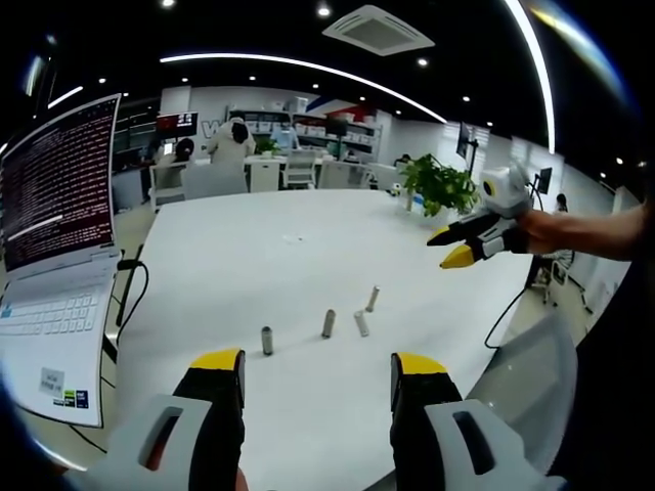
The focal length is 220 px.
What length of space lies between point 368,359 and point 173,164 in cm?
233.6

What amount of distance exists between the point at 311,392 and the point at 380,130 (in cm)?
760.9

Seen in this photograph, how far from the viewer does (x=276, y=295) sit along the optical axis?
0.423 metres

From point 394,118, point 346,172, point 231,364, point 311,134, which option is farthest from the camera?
point 394,118

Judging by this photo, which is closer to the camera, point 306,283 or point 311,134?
point 306,283

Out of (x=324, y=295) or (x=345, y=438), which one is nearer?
(x=345, y=438)

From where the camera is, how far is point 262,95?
14.865 ft

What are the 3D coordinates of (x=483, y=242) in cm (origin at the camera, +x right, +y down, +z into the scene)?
(21.6, -1.7, 23.1)

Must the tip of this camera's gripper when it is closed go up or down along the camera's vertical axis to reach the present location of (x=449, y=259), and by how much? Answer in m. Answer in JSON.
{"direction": "up", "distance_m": 0.053}

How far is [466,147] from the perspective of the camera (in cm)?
176.2

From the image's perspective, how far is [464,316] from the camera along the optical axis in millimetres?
409

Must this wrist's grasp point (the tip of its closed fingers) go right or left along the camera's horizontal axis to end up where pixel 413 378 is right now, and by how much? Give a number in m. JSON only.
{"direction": "right", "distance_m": 0.036}

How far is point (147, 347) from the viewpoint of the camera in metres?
0.248

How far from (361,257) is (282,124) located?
5602 mm

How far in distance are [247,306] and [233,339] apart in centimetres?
8.2

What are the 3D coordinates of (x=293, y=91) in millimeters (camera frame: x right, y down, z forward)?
(-822, -4620, 4773)

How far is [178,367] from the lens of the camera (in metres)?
0.239

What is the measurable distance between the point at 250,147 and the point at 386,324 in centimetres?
262.3

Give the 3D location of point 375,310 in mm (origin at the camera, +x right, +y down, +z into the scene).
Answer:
(105, 110, 414)

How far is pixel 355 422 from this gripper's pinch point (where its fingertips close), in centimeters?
18.9

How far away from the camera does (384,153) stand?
22.160 ft

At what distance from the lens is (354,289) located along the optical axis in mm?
466

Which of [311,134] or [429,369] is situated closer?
[429,369]

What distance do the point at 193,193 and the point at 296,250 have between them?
85.4 cm

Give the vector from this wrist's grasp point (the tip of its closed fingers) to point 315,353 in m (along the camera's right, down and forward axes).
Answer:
(-0.014, 0.095, 0.198)

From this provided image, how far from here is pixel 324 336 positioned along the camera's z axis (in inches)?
13.58

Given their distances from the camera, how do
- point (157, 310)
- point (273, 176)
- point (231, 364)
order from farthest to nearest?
point (273, 176) → point (157, 310) → point (231, 364)
